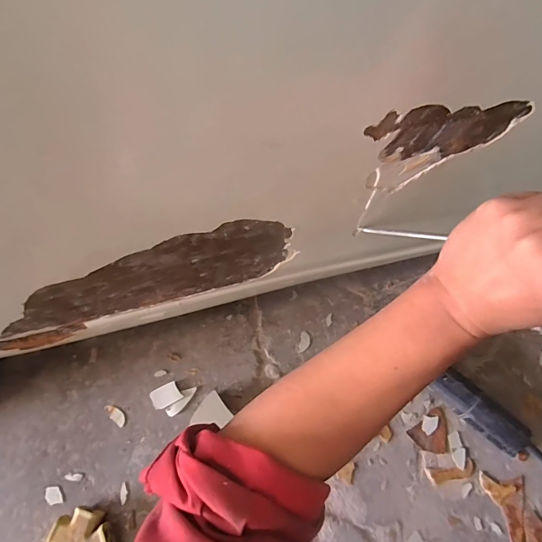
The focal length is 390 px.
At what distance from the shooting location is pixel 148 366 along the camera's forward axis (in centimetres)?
70.2

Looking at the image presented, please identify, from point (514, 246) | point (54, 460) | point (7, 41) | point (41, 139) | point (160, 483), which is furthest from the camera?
point (54, 460)

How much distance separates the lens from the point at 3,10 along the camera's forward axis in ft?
1.666

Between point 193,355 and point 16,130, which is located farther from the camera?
point 193,355

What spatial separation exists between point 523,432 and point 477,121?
0.557 m

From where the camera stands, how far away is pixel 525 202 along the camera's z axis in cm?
21.7

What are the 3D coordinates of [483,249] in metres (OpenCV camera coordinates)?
(0.125, -0.013, 0.228)

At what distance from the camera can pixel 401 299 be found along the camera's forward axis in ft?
0.895

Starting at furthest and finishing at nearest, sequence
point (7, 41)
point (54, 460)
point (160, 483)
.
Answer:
point (54, 460) → point (7, 41) → point (160, 483)

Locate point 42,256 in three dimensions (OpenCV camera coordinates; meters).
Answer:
(-0.353, -0.022, 0.603)

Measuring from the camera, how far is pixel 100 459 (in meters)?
0.640

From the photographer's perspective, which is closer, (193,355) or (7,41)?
(7,41)

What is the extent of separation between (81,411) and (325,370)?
581mm

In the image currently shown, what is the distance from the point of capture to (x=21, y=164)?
56.1 cm

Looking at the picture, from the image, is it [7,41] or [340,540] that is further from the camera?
[340,540]

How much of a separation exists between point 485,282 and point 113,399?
0.647 meters

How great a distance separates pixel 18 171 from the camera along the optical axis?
559 mm

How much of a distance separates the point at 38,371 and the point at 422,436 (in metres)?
0.681

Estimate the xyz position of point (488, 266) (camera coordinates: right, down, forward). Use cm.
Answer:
(12.6, -0.3, 22.6)

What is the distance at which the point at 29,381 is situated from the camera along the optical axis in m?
0.704

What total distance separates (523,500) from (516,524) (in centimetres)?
3.7

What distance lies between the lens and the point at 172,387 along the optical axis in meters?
0.677

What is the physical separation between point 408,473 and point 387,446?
0.049 metres
